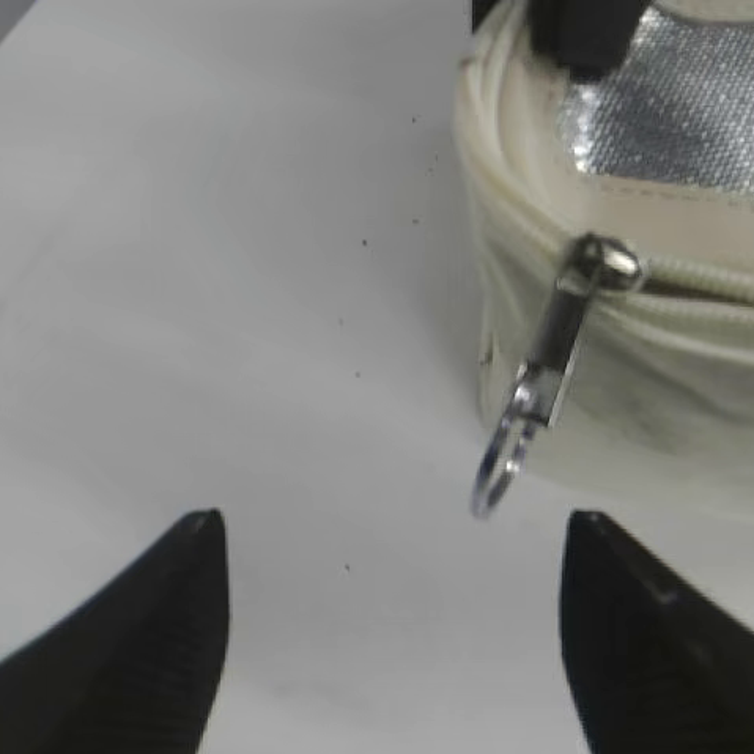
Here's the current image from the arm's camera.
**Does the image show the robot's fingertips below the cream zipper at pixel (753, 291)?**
yes

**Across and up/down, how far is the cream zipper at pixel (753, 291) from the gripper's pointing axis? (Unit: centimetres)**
5.3 cm to the right, then 4.3 cm up

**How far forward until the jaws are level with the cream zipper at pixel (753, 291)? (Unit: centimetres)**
1.2 cm

